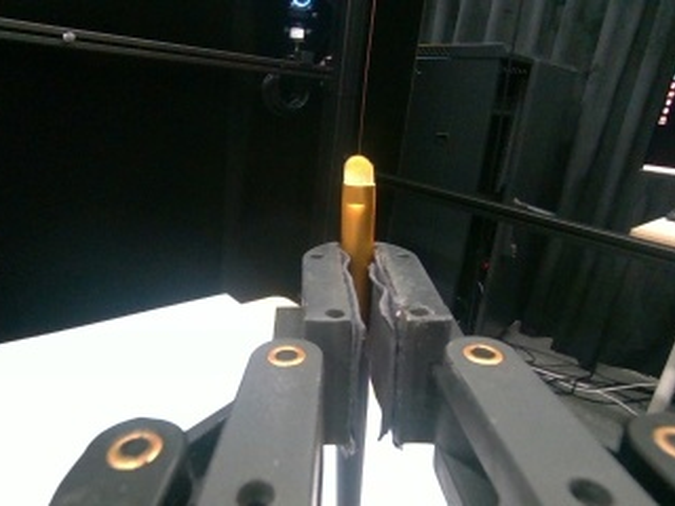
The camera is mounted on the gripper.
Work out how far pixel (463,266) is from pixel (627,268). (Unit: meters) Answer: Approx. 0.70 m.
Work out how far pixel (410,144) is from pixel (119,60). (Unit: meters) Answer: Approx. 0.93 m.
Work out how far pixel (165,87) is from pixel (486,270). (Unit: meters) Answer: Approx. 1.18 m.
